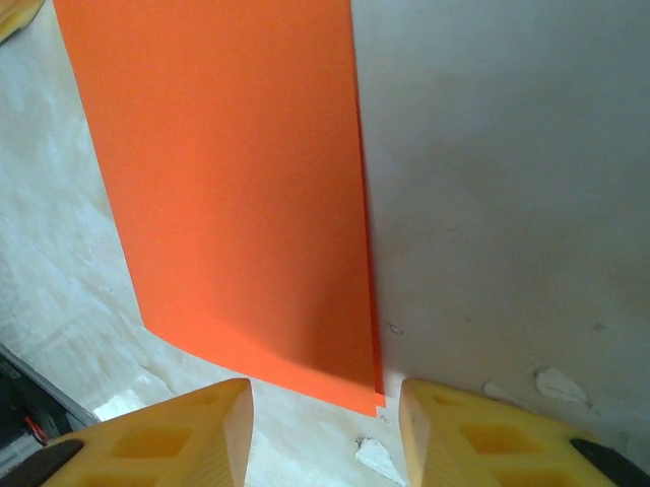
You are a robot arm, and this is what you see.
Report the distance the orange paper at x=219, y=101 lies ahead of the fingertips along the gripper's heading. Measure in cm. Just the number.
2.8
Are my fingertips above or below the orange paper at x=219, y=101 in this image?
below
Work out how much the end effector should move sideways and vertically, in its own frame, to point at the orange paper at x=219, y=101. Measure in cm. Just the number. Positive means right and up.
-2.4, 6.3
